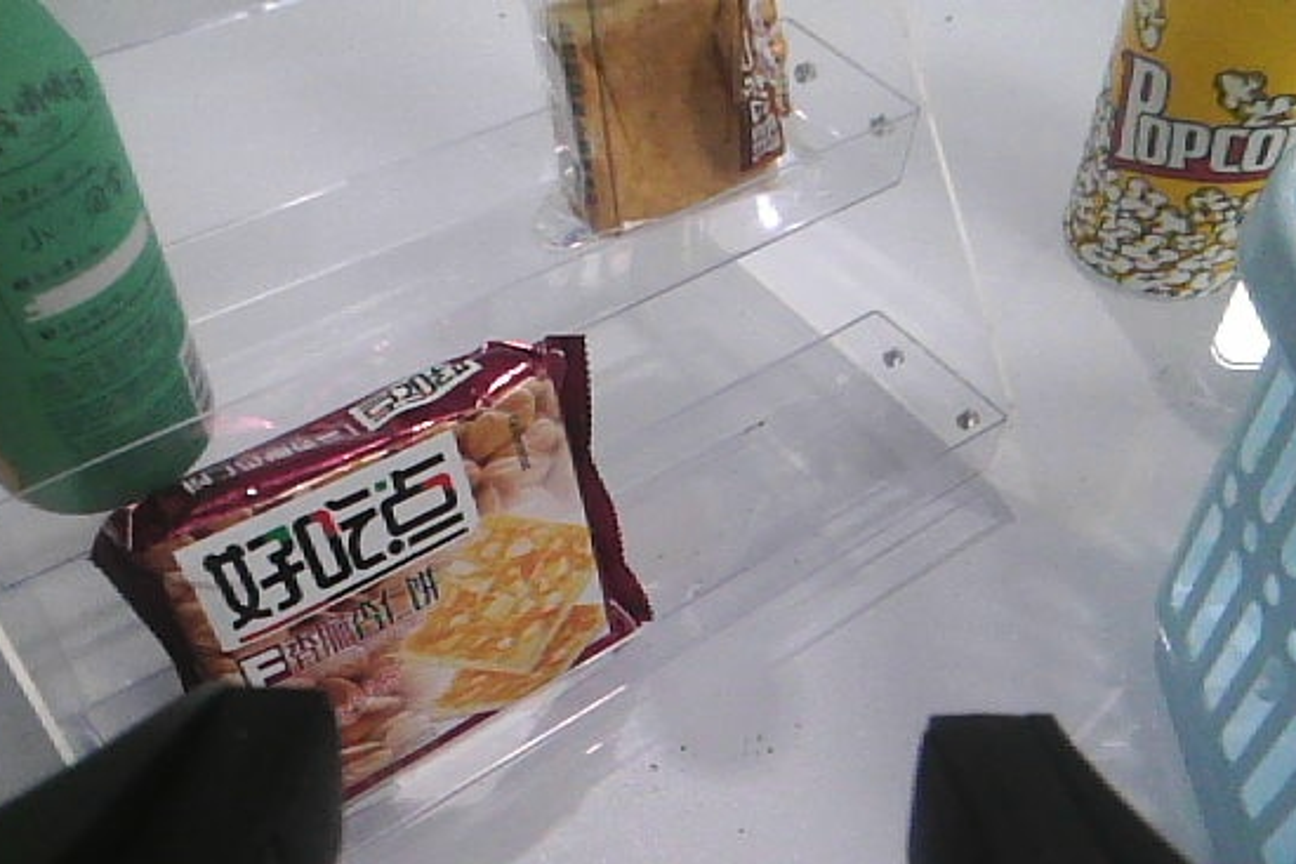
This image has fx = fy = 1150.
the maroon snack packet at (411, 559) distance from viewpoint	334 mm
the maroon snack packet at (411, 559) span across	137 mm
